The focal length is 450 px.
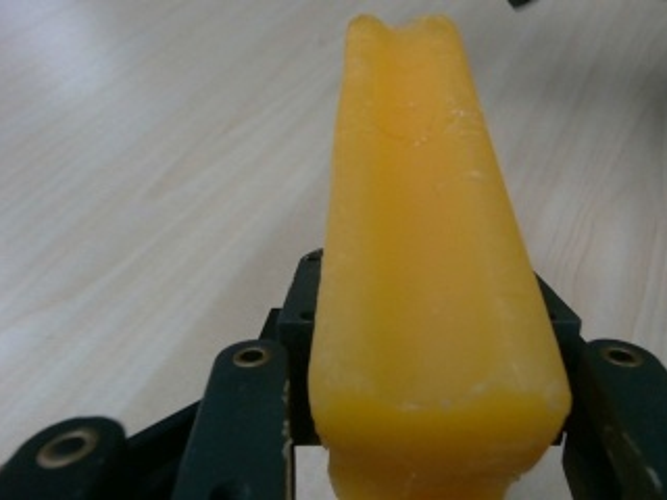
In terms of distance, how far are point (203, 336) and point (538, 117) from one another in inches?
7.63

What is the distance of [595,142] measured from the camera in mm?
209

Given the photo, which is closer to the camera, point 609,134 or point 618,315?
point 618,315

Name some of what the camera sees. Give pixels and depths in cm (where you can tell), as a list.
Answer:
- table (119, 209): 22.4 cm
- orange block (430, 259)

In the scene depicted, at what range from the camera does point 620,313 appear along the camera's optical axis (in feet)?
0.501

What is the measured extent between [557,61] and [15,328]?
30.2cm

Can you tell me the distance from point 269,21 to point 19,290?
0.240 metres

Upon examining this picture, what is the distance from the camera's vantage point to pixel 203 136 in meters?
0.253

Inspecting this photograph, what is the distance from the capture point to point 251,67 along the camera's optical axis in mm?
293

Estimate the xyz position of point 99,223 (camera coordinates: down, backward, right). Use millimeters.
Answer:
(-12, -219, -108)

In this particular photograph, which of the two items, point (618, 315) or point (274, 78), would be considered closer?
point (618, 315)

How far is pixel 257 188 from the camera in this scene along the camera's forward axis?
0.731ft

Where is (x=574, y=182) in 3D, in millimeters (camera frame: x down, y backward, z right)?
(-31, -195, 109)

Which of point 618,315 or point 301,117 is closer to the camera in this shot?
point 618,315

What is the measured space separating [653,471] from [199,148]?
9.39 inches

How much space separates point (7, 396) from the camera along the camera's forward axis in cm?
17.0

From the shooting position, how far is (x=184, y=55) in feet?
1.011

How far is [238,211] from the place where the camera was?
0.214 m
